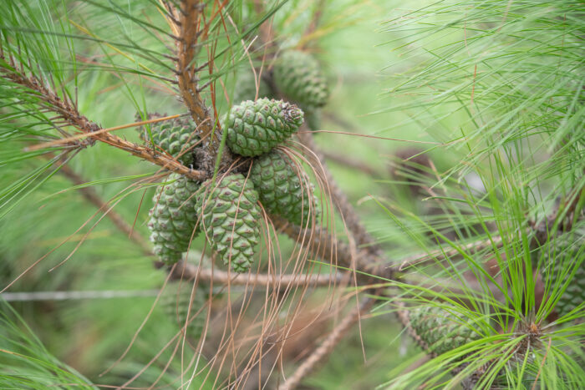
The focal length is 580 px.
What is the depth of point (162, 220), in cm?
39.3
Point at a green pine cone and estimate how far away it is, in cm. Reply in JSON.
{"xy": [231, 219], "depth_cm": 36.8}
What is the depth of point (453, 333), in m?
0.404
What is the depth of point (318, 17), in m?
0.638
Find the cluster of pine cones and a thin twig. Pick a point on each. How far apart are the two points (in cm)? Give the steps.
Cluster of pine cones: pixel (234, 188), depth ≈ 37.6 cm
Thin twig: pixel (251, 277), depth ≈ 50.1 cm
Offset across the image ≈ 7.5 cm
Depth offset = 50.1 - 37.6 = 12.5 cm
Distance = √(offset across the image² + depth offset²) = √(7.5² + 12.5²) = 14.6 cm
